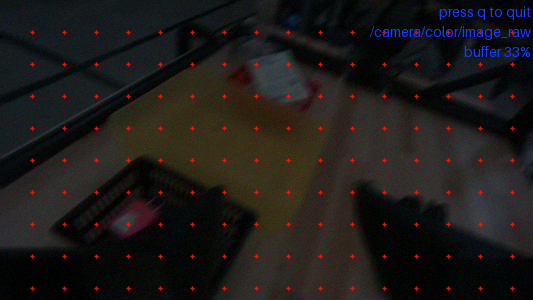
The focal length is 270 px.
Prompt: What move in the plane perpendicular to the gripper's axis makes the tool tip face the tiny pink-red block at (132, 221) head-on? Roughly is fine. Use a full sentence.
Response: To aim the arm at the tiny pink-red block at (132, 221), jog it 15 centimetres left and 10 centimetres down.

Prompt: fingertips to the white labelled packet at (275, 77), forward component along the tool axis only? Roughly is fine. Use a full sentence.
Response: For the fingertips to be even with the white labelled packet at (275, 77), the arm must advance 42 centimetres.

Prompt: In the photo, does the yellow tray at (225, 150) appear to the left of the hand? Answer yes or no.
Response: yes

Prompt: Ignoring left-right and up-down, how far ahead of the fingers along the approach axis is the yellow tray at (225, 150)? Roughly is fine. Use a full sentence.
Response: Ignoring sideways offset, the yellow tray at (225, 150) is ahead of the fingertips along the gripper's axis by 30 centimetres.

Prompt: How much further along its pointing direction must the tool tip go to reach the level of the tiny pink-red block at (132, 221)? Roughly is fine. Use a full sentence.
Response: The gripper's remaining advance to be level with the tiny pink-red block at (132, 221) is 14 centimetres.

